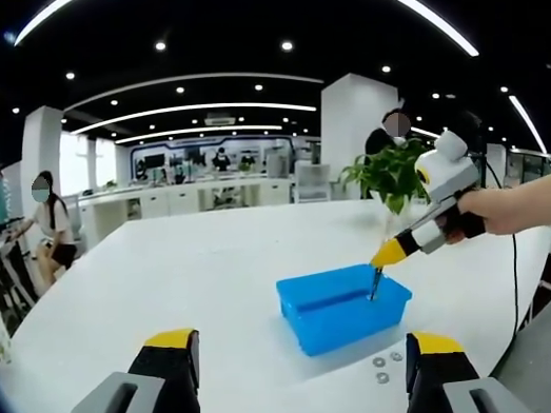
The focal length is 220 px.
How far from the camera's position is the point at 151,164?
5.07m

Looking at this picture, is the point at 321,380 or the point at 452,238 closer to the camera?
the point at 321,380

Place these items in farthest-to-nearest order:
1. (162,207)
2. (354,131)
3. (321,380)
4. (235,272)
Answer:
(354,131) → (162,207) → (235,272) → (321,380)

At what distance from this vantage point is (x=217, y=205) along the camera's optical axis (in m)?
4.45

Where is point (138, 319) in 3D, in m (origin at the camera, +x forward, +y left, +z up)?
(0.286, 0.238, -0.179)

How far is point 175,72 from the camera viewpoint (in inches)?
116.02

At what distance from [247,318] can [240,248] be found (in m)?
0.31

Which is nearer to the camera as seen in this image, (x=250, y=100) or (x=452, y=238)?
(x=452, y=238)

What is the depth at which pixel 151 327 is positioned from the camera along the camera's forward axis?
272 mm

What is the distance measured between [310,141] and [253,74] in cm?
241.9

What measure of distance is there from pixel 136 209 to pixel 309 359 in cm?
407.4

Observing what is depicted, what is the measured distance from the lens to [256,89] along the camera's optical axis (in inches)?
165.63

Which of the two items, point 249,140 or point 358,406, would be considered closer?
point 358,406

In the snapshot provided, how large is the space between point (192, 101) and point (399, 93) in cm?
428.6

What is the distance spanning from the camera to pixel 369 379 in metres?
0.17

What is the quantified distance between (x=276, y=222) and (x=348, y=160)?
2.74 m

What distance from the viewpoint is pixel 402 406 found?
0.12 metres

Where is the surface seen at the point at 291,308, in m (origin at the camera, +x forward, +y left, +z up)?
(0.250, -0.017, -0.123)

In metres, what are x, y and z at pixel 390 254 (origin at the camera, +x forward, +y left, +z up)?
(0.237, -0.137, -0.057)

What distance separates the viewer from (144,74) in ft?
8.86

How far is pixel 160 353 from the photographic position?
6.9cm

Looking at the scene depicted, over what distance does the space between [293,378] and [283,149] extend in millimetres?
5169

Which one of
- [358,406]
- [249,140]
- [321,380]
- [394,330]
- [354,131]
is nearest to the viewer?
[358,406]
